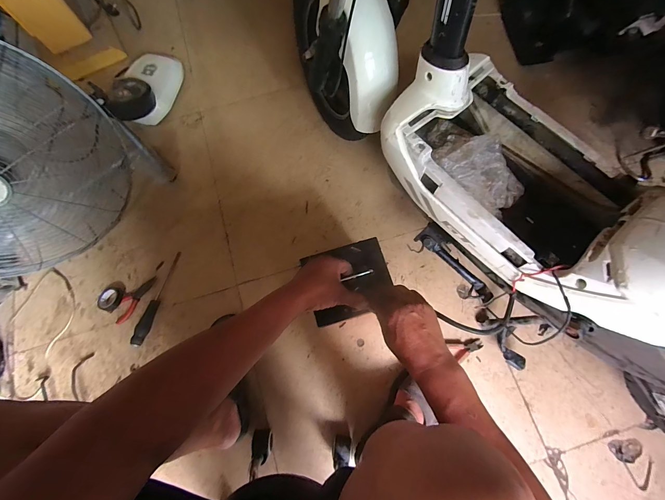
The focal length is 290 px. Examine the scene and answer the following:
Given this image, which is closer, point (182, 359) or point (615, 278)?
point (182, 359)

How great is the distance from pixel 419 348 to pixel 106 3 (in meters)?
1.57

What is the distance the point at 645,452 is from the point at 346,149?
105.1 cm

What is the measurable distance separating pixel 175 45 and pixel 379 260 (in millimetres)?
1120

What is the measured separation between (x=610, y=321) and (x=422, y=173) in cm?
34.5

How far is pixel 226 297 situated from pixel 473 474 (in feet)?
2.29

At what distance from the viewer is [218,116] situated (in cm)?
94.7

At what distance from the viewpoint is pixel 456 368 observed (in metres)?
0.39

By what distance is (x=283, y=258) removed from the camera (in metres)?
0.80

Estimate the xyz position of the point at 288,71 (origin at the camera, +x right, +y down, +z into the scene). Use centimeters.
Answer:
(-15.0, -60.5, 99.1)

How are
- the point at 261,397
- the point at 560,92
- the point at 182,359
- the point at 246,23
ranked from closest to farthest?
1. the point at 182,359
2. the point at 261,397
3. the point at 560,92
4. the point at 246,23

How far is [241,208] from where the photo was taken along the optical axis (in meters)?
0.84

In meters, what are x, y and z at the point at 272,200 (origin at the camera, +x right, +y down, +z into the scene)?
(-0.174, -0.144, 0.845)

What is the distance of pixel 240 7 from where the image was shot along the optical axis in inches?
43.51

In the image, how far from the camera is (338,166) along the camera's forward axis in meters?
0.88

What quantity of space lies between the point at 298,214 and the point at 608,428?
0.92 m

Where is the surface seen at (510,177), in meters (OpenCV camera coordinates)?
(0.347, -0.141, 0.564)

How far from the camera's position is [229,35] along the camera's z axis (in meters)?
1.06

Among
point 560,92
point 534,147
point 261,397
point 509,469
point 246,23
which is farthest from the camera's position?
point 246,23

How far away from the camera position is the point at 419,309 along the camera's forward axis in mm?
432

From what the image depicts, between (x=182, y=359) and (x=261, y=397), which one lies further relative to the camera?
(x=261, y=397)

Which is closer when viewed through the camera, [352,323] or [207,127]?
[352,323]

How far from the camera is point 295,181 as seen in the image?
0.86 meters
